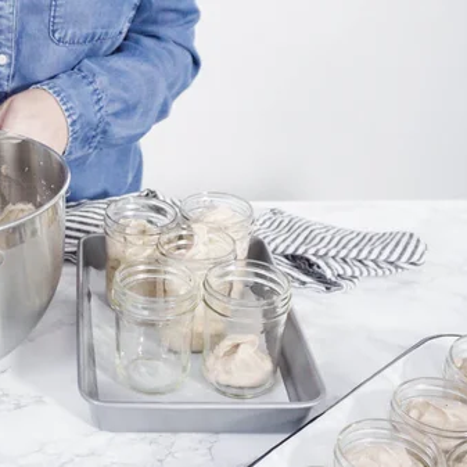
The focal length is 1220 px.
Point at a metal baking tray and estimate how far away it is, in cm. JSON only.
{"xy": [194, 390], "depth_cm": 100.7}
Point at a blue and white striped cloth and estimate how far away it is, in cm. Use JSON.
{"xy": [293, 245], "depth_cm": 121.6}
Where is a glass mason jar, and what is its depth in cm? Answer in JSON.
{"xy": [244, 326], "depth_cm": 101.2}
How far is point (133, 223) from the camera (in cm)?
111.5
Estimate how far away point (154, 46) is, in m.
1.352
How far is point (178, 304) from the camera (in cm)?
100.2
